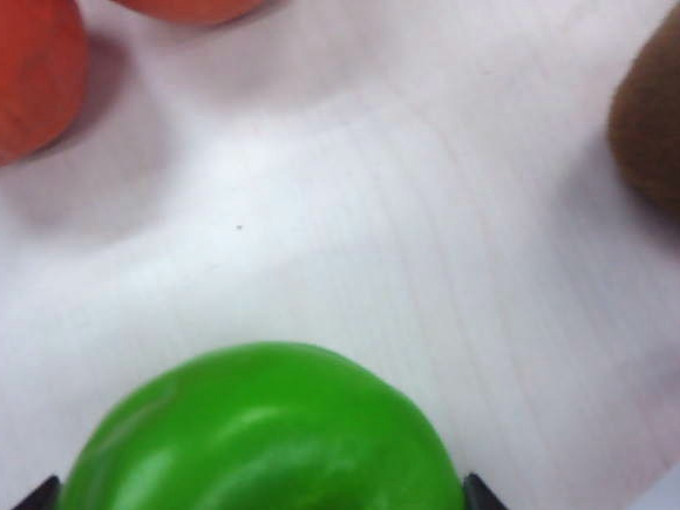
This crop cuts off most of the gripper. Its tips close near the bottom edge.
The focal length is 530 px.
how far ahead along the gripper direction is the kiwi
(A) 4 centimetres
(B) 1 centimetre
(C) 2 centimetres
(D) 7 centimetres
(D) 7 centimetres
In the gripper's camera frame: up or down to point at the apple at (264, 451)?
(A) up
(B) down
(A) up
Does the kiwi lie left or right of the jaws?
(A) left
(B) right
(B) right
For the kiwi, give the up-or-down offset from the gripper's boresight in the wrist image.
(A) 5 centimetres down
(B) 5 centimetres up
(B) 5 centimetres up
